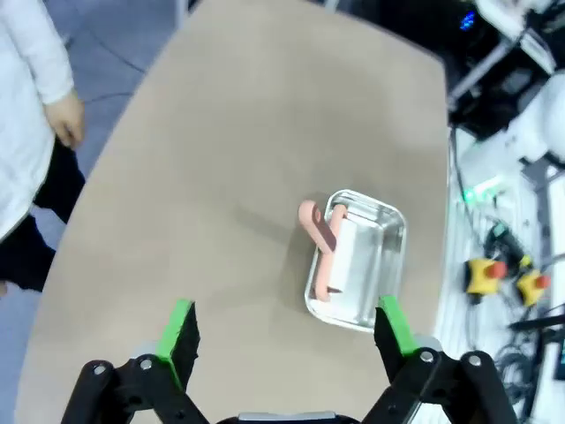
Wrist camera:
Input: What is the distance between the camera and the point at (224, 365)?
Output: 15.4 in
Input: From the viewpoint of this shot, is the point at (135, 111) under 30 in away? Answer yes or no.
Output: Yes
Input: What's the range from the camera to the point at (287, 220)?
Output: 18.6 in
